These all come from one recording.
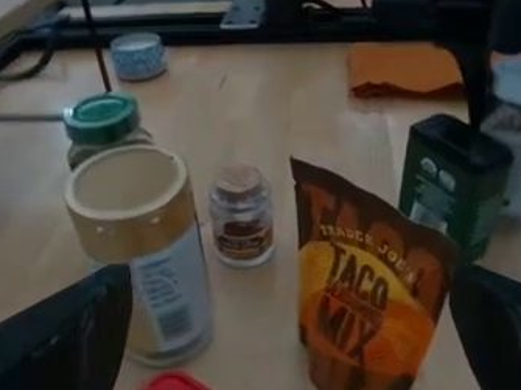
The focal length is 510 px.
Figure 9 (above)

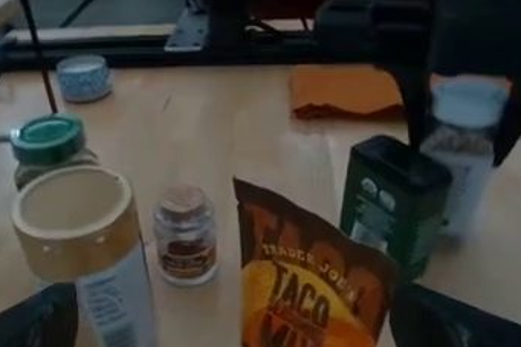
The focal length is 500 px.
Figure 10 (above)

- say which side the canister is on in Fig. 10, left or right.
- Left
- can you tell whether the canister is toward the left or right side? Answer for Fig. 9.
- Left
